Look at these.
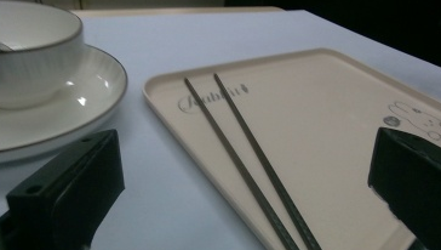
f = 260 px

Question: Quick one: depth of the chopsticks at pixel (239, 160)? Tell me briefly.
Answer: That's 22.8 centimetres.

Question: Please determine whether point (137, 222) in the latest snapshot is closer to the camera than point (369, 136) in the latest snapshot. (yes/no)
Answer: yes

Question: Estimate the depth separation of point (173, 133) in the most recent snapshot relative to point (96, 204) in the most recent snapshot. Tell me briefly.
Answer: It's 16.6 centimetres deeper.

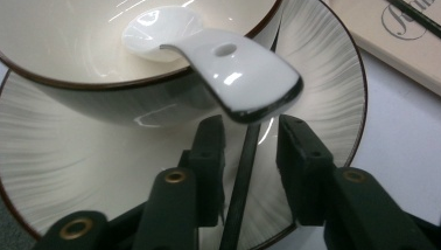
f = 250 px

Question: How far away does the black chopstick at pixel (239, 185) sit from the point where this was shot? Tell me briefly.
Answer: About 12.2 centimetres.

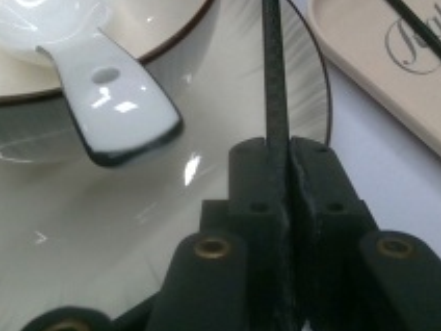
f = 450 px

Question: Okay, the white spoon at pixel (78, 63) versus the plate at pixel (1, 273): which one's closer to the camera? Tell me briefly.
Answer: The white spoon sits closer.

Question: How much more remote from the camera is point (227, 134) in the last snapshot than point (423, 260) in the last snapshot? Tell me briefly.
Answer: Something like 11.0 centimetres.

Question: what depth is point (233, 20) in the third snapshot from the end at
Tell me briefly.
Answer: Depth: 55.1 centimetres.

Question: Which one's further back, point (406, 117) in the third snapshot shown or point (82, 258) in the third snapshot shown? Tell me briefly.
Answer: That's point (406, 117) in the third snapshot shown.

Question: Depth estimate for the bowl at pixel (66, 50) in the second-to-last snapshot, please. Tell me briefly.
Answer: That's 11.9 centimetres.

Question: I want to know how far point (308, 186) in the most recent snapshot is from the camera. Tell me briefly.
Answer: Around 8.4 centimetres.

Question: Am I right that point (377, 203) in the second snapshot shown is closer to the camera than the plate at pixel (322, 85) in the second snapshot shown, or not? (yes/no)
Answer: yes

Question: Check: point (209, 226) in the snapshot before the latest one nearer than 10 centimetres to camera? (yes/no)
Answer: yes

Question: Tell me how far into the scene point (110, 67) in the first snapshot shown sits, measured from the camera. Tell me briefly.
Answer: It's 26.9 centimetres away.

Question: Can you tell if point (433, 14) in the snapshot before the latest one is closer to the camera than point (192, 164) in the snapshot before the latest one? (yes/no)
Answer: no

